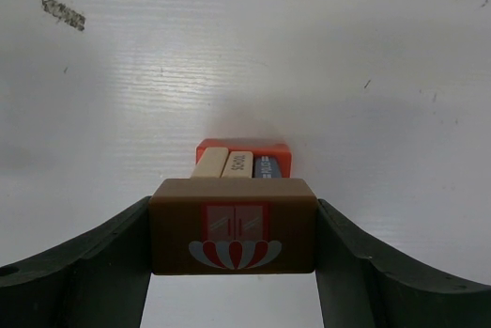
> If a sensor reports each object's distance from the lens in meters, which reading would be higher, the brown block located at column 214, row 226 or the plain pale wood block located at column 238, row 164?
the plain pale wood block
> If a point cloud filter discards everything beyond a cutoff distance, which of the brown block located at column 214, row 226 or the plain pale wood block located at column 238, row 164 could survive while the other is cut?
the brown block
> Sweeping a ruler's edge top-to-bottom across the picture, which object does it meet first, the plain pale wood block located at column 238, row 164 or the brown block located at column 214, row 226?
the plain pale wood block
